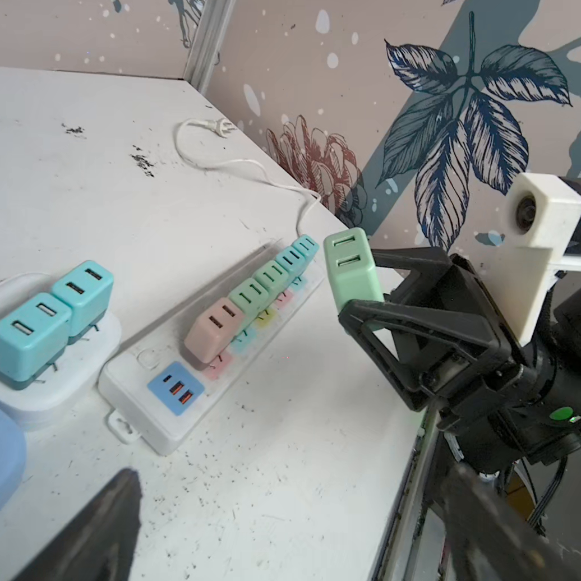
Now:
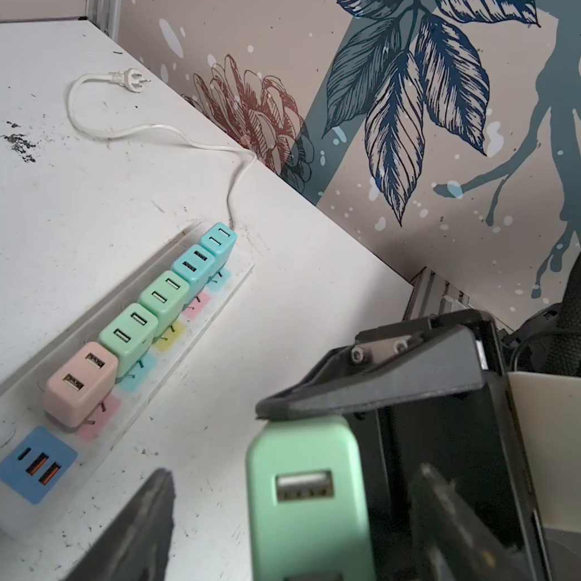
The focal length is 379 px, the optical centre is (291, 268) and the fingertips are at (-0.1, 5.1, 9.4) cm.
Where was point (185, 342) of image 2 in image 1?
[276, 324]
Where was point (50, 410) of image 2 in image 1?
[191, 344]
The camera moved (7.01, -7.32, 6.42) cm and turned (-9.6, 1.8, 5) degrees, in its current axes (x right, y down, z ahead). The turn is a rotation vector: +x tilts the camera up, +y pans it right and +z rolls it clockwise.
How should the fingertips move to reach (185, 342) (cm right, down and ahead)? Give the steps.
Same point in image 1: (276, 324)
Lens distortion: small
Without the rotation = (276, 324) rotated by (9.6, -1.8, -5) degrees = (266, 262)
Shift in x = 266 - 185 = 81 px
Pixels from centre = 266 - 291 = -25 px
Depth = (focal length × move right - pixels from centre × move ahead) / shift = (379 × 7.01 - (-25) × 6.42) / 81 = (2656.79 - (-160.5)) / 81 = 2817.29 / 81 = 34.8 cm
Right of the camera ≈ -9.8 cm
Down from the camera ≈ 6.4 cm
Offset = (right, down, depth) - fingertips = (-9.8, 6.4, 34.8) - (-0.1, 5.1, 9.4) = (-9.7, 1.3, 25.4) cm
Between the fingers? no
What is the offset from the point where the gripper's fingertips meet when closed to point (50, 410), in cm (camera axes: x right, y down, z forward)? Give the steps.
Same point in image 1: (191, 344)
Lens distortion: small
Without the rotation = (191, 344) rotated by (9.6, -1.8, -5) degrees = (185, 289)
Shift in x = 185 - 50 = 135 px
Pixels from centre = 185 - 291 = -106 px
Depth = (focal length × move right - pixels from centre × move ahead) / shift = (379 × 7.01 - (-106) × 6.42) / 135 = (2656.79 - (-680.52)) / 135 = 3337.31 / 135 = 24.7 cm
Right of the camera ≈ -15.7 cm
Down from the camera ≈ 8.7 cm
Offset = (right, down, depth) - fingertips = (-15.7, 8.7, 24.7) - (-0.1, 5.1, 9.4) = (-15.6, 3.6, 15.3) cm
Between the fingers? no
